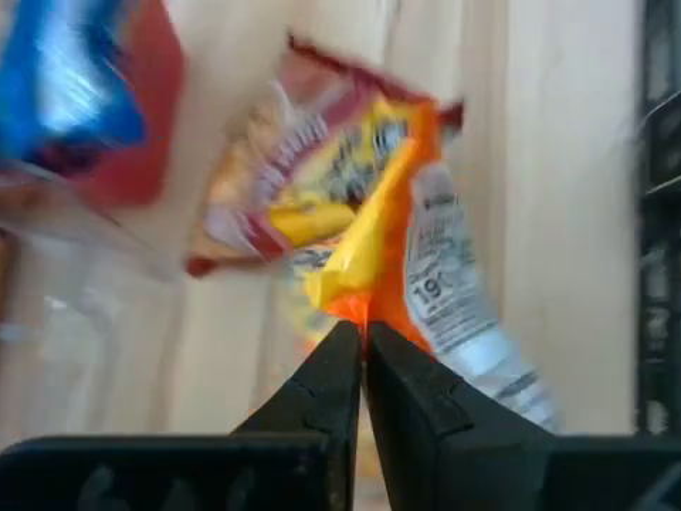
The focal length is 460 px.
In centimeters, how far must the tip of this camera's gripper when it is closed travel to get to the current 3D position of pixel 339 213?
9.8

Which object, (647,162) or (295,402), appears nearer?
(295,402)

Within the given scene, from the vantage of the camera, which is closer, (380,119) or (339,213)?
(339,213)

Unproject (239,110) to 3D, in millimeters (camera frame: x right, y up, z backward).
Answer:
(-60, 86, -270)

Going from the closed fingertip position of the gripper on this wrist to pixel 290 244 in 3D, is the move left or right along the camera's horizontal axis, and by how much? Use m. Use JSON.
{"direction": "left", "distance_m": 0.028}

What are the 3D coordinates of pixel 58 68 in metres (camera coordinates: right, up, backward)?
(-0.116, 0.077, -0.183)

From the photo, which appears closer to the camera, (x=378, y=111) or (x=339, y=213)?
(x=339, y=213)

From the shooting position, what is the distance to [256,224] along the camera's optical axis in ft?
0.661

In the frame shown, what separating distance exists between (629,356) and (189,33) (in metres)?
0.307

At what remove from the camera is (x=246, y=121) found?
0.242 metres

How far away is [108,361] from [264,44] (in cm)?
20.6

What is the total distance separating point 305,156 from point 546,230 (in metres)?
0.131

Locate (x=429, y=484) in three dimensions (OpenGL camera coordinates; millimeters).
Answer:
(12, -31, -62)

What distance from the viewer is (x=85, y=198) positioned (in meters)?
0.250

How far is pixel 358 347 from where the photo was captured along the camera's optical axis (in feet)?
0.295

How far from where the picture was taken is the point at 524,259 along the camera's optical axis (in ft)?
0.796

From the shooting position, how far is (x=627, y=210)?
24.4 centimetres

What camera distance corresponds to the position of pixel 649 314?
0.233 m

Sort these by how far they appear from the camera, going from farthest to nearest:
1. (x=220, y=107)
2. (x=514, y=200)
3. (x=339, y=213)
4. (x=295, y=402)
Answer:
(x=220, y=107), (x=514, y=200), (x=339, y=213), (x=295, y=402)

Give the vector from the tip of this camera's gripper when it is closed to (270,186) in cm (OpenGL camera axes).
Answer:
(-4.0, 5.4, -11.5)

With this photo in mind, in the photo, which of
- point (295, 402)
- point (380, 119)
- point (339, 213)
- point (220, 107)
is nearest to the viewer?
point (295, 402)

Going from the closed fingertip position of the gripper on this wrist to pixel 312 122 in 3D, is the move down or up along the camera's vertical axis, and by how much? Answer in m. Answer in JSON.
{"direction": "up", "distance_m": 0.087}

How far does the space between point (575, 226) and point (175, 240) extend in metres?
0.217

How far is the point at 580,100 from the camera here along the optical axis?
0.257 m

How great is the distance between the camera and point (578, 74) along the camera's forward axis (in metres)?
0.260

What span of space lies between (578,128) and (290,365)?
20.1cm

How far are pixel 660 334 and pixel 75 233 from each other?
318 millimetres
